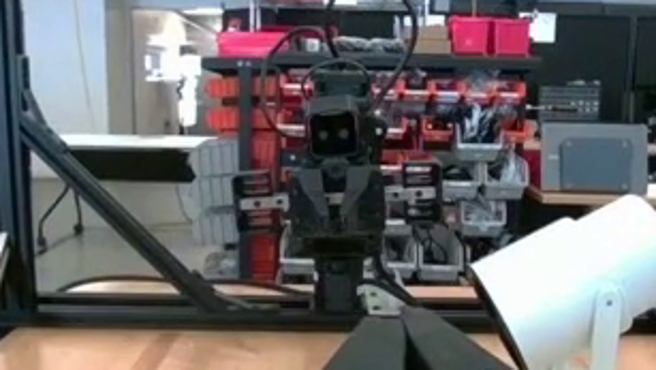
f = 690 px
Estimate depth: the spot at pixel (x=424, y=257).
The spot at pixel (x=424, y=257) sits about 7.9 feet away.
Estimate the real-world distance between the spot at pixel (x=238, y=313) and the spot at pixel (x=255, y=103).
It's about 6.1 feet.
Give me the range from the camera to the spot at pixel (x=513, y=82).
About 7.6 feet.
